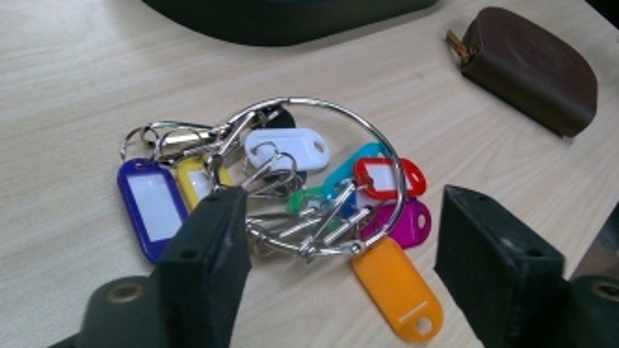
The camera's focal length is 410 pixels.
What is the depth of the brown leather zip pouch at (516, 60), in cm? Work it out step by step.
Actual size ≈ 10.7 cm
Endpoints: (468, 30), (595, 110)
Size in the image = √((595 - 468)² + (110 - 30)²) = 150 px
Distance from the camera = focal length × actual size / size in the image = 410 × 10.7 / 150 = 29.2 cm
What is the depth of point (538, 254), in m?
0.072
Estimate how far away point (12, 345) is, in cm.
11.9
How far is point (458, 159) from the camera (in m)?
0.242
